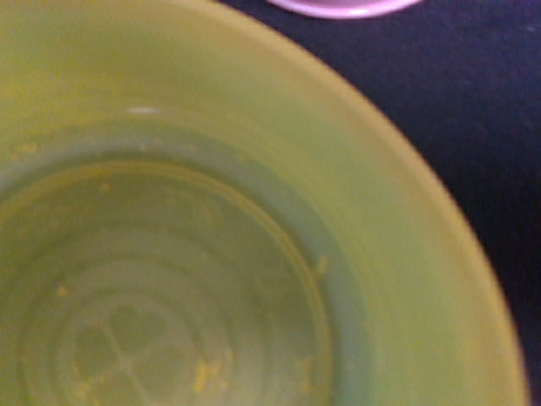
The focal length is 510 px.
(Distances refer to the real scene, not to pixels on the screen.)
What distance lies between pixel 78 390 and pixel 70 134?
0.176 feet

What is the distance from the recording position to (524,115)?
0.12m

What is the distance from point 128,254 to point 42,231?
19 millimetres

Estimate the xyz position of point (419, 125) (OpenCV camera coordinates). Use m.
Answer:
(0.033, -0.017, 0.115)

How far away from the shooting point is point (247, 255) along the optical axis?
0.11m

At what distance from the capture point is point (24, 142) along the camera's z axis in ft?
0.35

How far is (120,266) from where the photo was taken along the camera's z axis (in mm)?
109

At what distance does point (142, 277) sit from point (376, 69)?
0.224 feet

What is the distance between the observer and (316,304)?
0.11 meters

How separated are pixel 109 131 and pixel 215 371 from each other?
5.5 cm

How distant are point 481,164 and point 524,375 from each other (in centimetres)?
4.8

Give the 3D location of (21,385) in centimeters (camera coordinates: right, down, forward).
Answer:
(-5.3, 3.9, 11.0)

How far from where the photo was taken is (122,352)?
0.11 meters

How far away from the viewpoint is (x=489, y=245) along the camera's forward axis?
4.52 inches

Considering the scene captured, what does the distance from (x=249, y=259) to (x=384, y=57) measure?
5.4 centimetres

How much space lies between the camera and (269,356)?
0.355 feet

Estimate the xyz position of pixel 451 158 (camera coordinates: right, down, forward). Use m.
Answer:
(0.040, -0.010, 0.115)

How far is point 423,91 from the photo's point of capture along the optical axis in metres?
0.12
